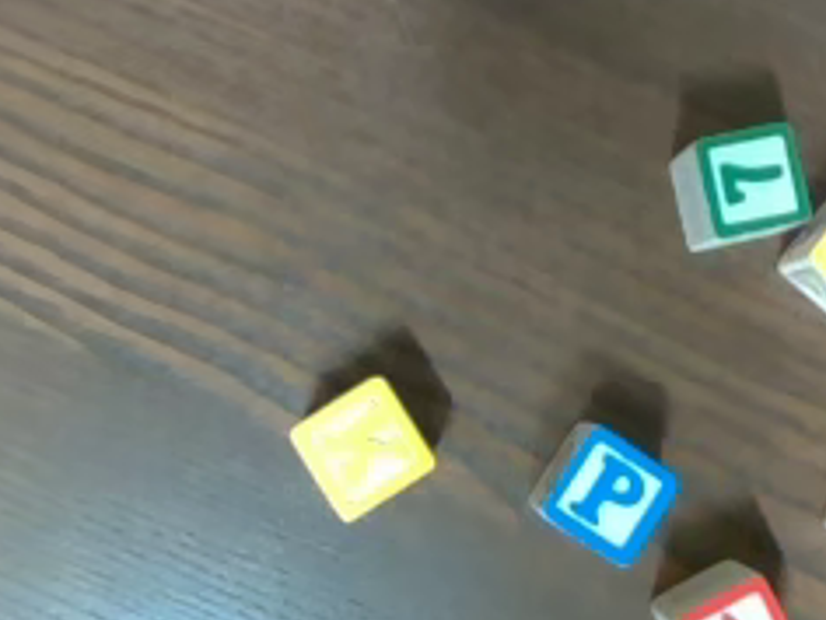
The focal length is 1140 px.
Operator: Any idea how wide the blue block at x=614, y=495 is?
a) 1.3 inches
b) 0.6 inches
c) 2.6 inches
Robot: a) 1.3 inches
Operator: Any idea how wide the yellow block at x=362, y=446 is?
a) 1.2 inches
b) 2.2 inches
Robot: a) 1.2 inches
